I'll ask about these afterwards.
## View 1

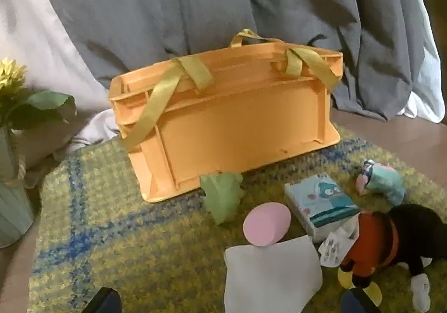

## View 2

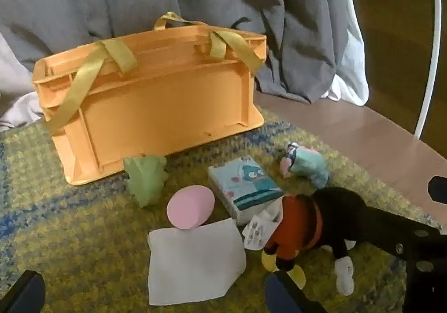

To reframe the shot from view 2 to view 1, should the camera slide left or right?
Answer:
left
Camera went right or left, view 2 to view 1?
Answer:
left
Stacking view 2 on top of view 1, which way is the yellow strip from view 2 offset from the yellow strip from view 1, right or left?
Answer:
left
